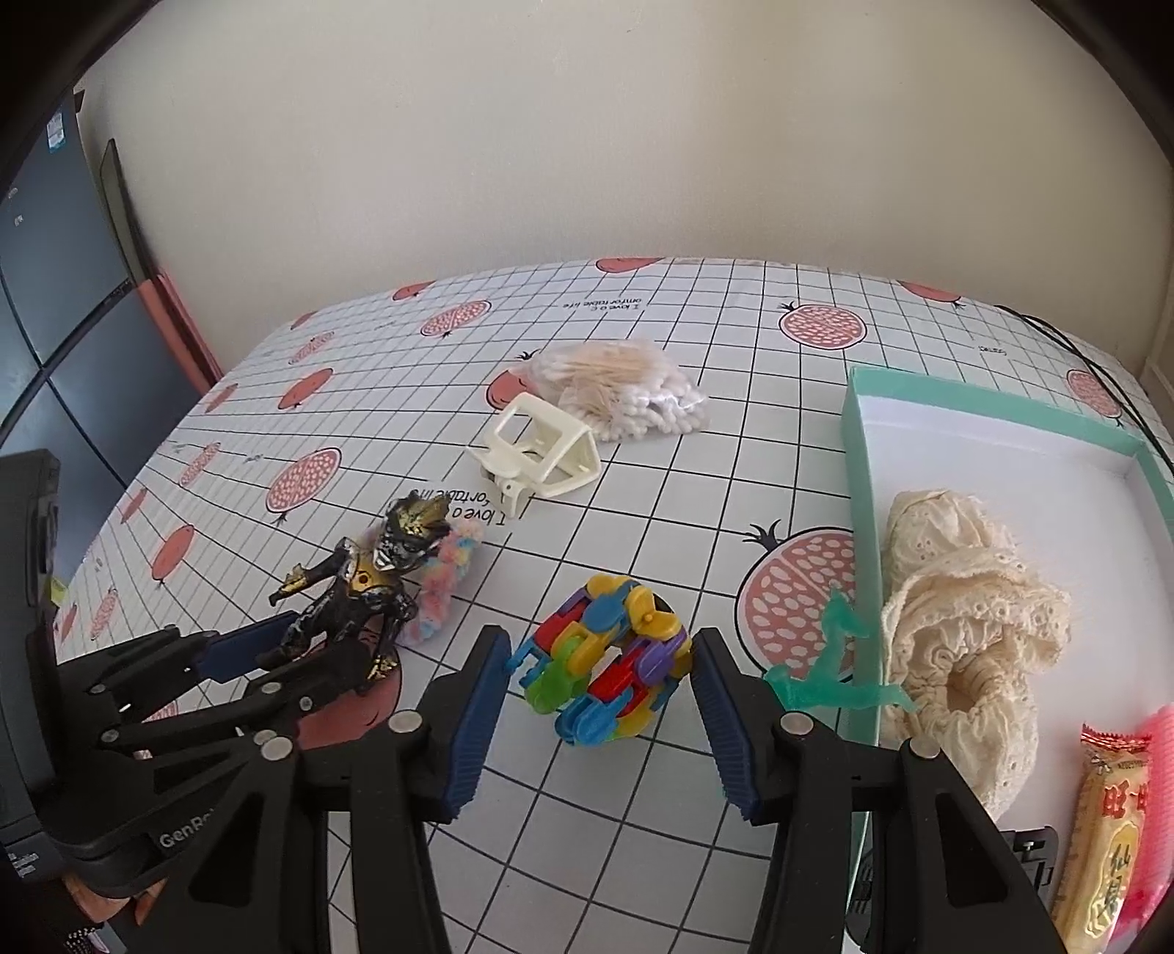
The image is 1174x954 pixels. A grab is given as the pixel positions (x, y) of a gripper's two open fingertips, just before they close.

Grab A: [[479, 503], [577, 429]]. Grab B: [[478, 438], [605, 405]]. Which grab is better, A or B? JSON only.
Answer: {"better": "A", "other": "slips"}

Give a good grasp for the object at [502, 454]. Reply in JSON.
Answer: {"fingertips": [[473, 487], [610, 451]]}

